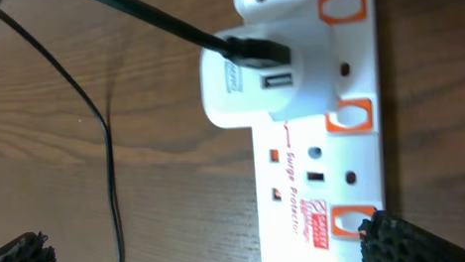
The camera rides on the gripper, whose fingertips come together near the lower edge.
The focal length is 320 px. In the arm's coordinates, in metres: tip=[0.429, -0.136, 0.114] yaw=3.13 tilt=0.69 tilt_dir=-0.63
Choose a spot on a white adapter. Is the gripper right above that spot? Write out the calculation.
White adapter: pixel (305, 102)
Where the gripper would land: (295, 189)
Error right in the image: about 0.013 m
Error up in the image: about 0.046 m
Image right, in the arm's axes = (cos(yaw), sin(yaw)) = (cos(3.13), sin(3.13)) = (-1.000, 0.012)
Image up, in the arm's axes = (-sin(yaw), cos(yaw)) = (-0.012, -1.000)
Move = error right * image right + error up * image up = 0.013 * (-1.000, 0.012) + 0.046 * (-0.012, -1.000) = (-0.014, -0.046) m
Goal = tip + move = (0.429, -0.136) + (-0.014, -0.046) = (0.415, -0.182) m
Distance to move = sqrt((-0.014)^2 + (-0.046)^2) = 0.048 m
Lined up (within 0.02 m)? 0.048 >= 0.02, so no
